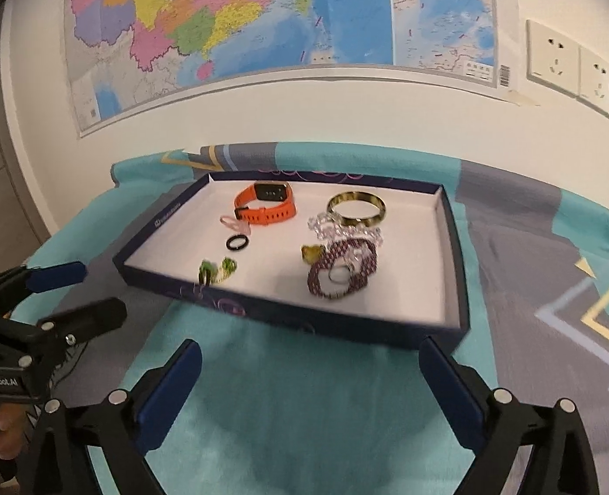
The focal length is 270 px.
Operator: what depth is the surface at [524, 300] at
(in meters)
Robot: 0.166 m
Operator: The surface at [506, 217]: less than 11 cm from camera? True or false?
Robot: False
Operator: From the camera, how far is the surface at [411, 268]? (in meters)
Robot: 0.211 m
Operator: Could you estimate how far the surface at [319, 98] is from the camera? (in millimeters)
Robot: 322 mm
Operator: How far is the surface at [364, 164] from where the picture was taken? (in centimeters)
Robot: 33.6 cm
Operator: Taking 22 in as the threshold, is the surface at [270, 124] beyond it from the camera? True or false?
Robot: False
